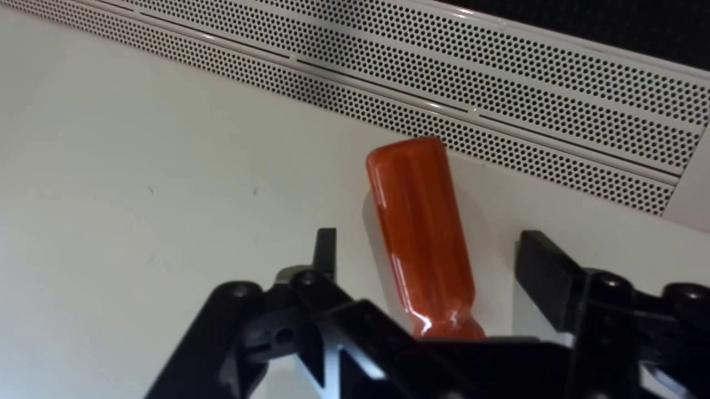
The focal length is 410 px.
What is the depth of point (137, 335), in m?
0.200
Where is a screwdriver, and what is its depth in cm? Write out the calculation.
Location: (424, 239)
Opposite edges: (386, 251), (463, 235)
Span in the image = sqrt((463 - 386)^2 + (251 - 235)^2) = 79 px
True span: about 2.8 cm
Depth = focal length * true span / span in the image = 410 * 2.8 / 79 = 14.5 cm
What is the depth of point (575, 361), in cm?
7.8
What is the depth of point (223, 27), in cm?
34.4
